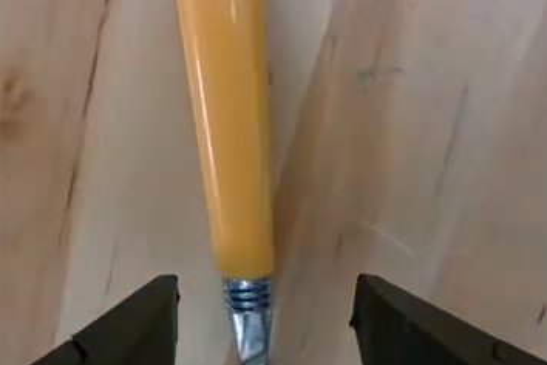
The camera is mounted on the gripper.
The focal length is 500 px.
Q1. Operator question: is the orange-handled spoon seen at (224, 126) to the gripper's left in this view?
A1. Yes

